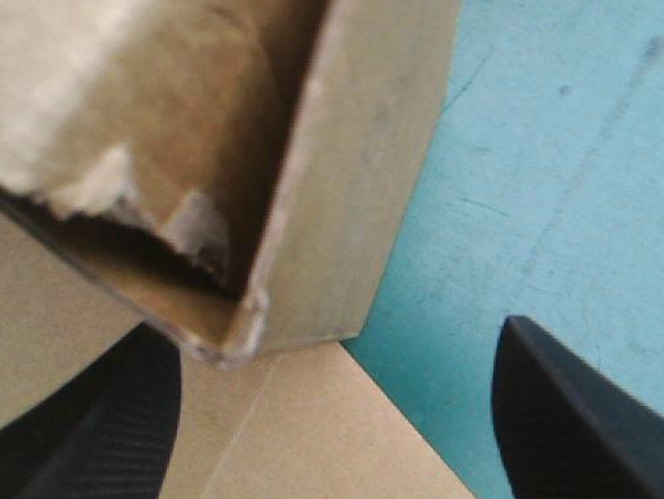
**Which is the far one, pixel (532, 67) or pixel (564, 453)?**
pixel (532, 67)

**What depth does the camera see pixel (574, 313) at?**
0.241m

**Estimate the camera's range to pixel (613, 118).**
0.248m

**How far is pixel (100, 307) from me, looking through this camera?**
0.247m

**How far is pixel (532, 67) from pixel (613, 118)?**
0.036m

